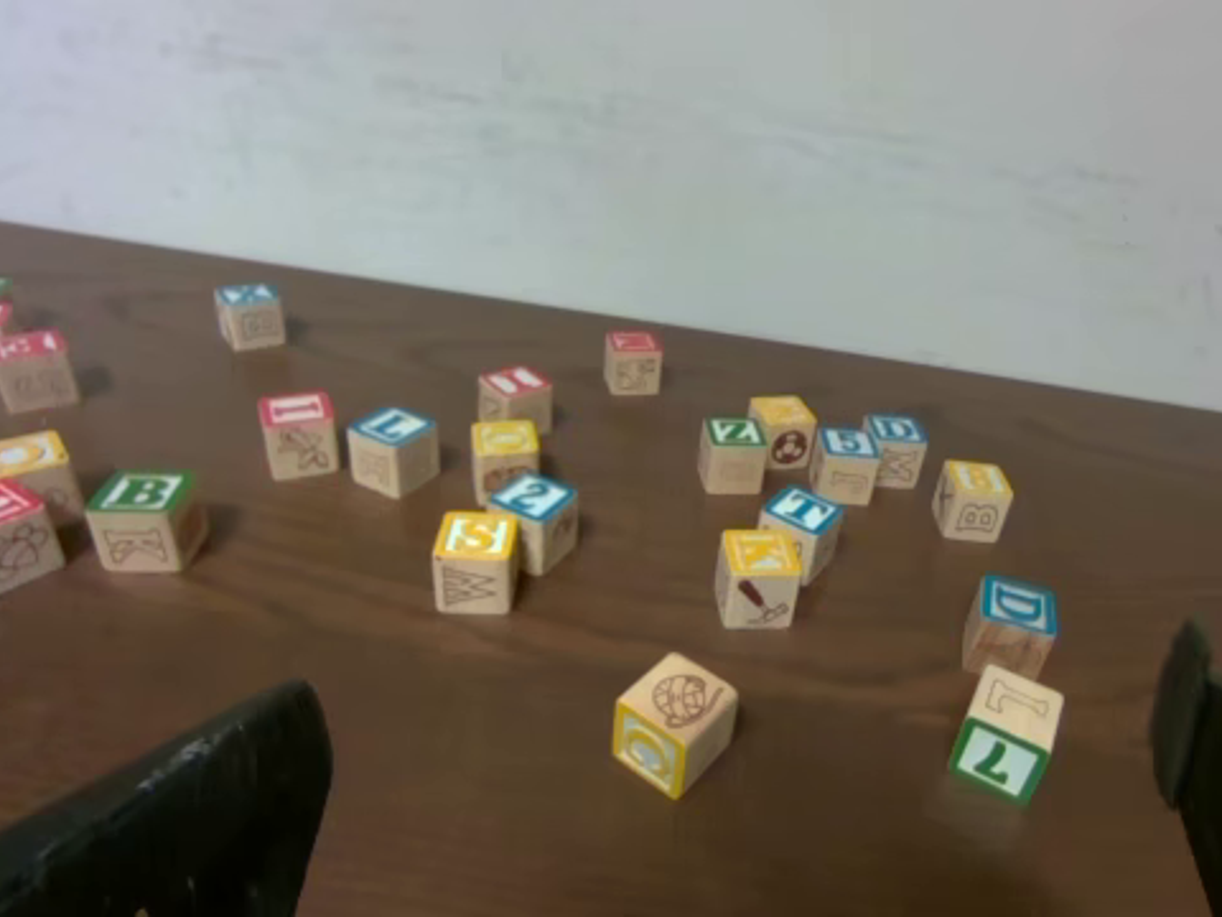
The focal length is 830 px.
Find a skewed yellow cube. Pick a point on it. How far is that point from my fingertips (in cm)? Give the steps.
Where the fingertips would meet: at (735, 758), depth ≈ 9.5 cm
Skewed yellow cube: at (681, 701), depth ≈ 27.2 cm
Ahead = object depth - fingertip depth = 27.2 - 9.5 = 17.7 cm
Right of the fingertips ≈ -1.8 cm
Down from the fingertips ≈ 4.7 cm
Straight-line distance = √(ahead² + right² + down²) = √(17.7² + (-1.8)² + 4.7²) = 18.4 cm
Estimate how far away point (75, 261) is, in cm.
58.1
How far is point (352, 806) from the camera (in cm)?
25.9
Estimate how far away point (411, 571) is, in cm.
35.4
